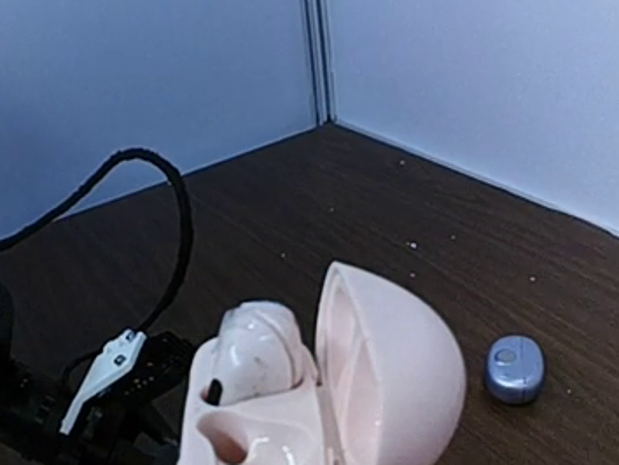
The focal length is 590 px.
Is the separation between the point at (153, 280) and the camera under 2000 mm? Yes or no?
Yes
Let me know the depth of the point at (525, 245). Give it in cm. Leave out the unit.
62.5
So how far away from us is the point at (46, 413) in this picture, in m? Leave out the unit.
0.335
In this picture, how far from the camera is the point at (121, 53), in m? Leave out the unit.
0.780
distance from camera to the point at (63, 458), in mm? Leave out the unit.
314
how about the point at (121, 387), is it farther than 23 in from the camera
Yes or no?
No
